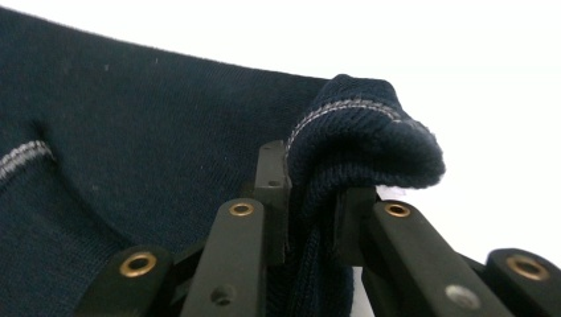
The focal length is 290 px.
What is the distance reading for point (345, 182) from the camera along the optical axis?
3.22 inches

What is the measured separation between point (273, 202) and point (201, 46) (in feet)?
0.473

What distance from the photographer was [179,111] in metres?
0.164

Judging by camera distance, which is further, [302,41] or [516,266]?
[302,41]

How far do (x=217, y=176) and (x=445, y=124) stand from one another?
0.120 metres

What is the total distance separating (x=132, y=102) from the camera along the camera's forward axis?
0.565 ft

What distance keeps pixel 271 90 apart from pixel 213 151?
1.78 inches

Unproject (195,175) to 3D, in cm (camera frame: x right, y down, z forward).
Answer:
(-4.4, 0.9, 15.1)

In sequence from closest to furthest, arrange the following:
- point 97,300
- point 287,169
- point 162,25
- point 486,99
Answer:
point 97,300 → point 287,169 → point 486,99 → point 162,25

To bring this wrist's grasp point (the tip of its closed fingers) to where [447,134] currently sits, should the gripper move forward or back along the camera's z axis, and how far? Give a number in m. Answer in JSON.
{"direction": "forward", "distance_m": 0.032}

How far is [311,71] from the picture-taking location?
0.557 feet

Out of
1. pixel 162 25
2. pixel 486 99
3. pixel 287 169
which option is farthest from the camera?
pixel 162 25

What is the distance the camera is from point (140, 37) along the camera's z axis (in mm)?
193

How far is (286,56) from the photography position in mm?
177

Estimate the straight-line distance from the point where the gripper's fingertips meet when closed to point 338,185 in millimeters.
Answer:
31

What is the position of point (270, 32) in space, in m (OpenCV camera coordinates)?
(-0.006, -0.083, 0.188)

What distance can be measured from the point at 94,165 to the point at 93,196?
0.059 feet

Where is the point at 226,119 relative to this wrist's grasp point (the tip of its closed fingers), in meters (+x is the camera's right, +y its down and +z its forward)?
(-0.037, -0.027, 0.041)

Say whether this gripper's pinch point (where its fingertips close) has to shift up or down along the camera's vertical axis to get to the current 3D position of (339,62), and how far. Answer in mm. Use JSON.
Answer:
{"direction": "up", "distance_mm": 64}

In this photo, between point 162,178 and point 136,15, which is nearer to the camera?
point 162,178

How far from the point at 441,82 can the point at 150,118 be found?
0.168m

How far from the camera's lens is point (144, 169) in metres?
0.161

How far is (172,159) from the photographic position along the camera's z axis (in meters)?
0.159

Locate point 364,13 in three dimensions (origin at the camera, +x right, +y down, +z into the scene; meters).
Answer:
(0.057, -0.097, 0.193)

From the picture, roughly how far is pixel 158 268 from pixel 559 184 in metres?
0.165

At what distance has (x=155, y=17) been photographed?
0.662 ft

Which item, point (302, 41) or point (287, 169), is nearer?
point (287, 169)
